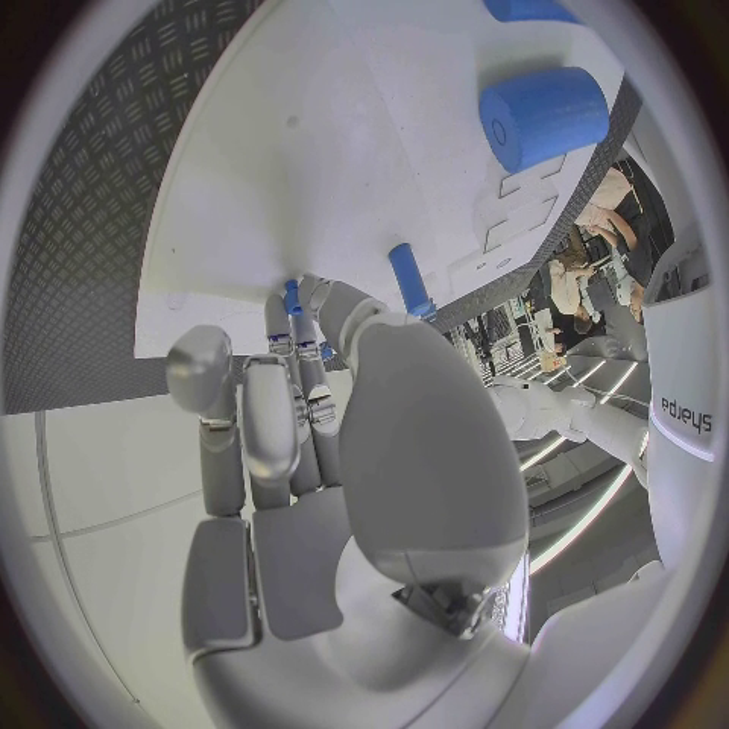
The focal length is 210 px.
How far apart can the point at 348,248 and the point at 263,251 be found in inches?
2.11

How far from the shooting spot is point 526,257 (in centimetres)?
24.4

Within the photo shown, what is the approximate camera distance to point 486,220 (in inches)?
4.70

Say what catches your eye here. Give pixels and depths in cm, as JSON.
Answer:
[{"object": "small blue peg", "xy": [292, 296], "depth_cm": 12.2}]

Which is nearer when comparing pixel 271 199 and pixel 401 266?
pixel 271 199

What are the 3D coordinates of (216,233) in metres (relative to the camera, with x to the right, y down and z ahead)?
(-0.066, -0.049, 0.074)

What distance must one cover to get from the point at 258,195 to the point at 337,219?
0.04 m

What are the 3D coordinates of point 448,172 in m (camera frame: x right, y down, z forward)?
(0.050, -0.085, 0.087)

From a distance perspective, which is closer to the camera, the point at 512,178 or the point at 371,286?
the point at 512,178

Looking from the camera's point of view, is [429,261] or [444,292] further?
[444,292]

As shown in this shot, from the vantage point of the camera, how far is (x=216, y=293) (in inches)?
4.31

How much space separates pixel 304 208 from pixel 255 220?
0.02 m

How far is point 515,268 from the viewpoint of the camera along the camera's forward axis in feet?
0.88

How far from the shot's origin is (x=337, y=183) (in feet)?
0.26

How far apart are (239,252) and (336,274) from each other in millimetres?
73

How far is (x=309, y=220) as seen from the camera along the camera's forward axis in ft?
0.31

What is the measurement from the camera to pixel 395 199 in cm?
9.7

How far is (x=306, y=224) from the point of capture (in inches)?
3.72
